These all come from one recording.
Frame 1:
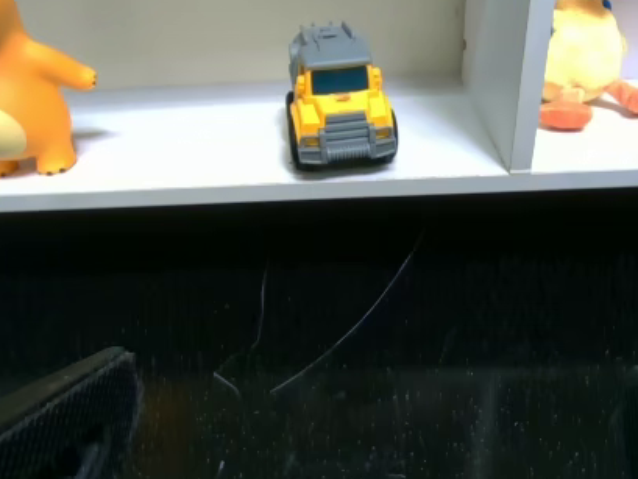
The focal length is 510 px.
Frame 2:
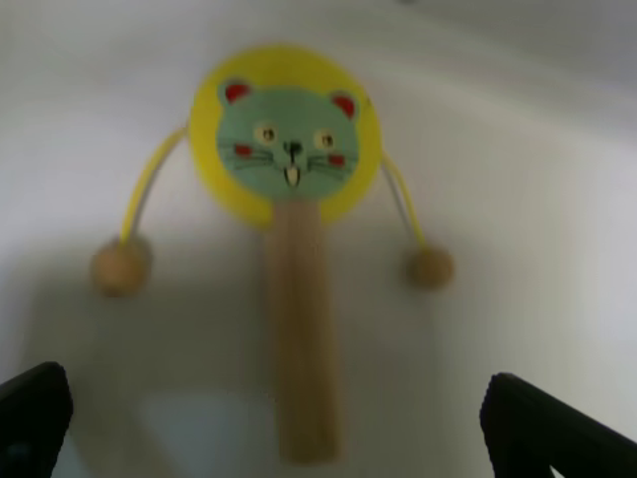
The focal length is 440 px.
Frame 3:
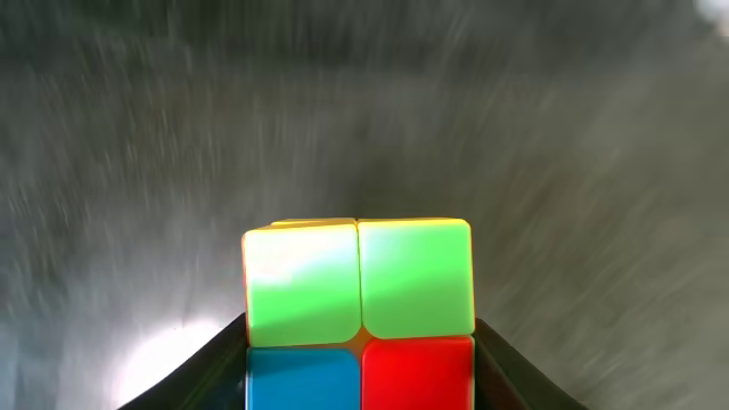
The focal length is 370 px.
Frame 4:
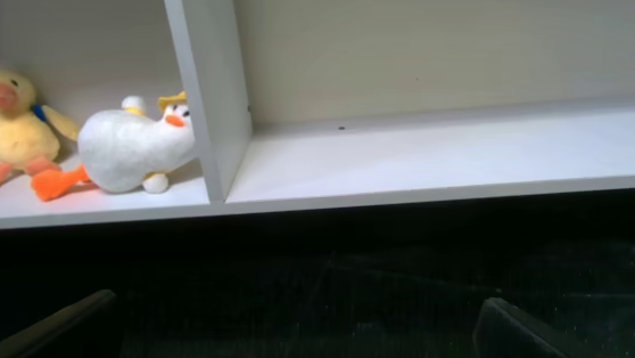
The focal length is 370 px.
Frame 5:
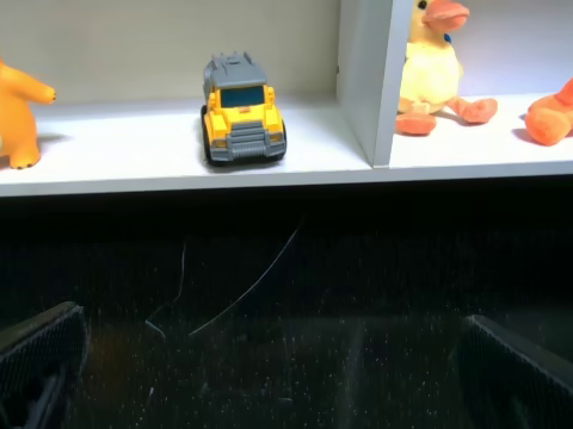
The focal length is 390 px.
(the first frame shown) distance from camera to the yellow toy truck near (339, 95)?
11.3 inches

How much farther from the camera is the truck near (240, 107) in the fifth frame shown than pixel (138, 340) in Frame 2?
6.9 inches

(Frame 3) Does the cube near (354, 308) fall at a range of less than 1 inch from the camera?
No

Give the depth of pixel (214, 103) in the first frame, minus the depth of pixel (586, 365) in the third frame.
8.7 inches

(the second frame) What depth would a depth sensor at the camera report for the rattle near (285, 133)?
4.6 inches

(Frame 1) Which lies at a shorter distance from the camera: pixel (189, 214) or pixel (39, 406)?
Pixel (39, 406)

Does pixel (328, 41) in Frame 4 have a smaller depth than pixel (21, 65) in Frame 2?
No

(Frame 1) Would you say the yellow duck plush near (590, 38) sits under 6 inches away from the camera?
No

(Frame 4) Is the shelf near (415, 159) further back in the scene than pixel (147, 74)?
No

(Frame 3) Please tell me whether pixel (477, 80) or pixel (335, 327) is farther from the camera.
Pixel (477, 80)

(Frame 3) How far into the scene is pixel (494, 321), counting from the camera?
8.1 inches

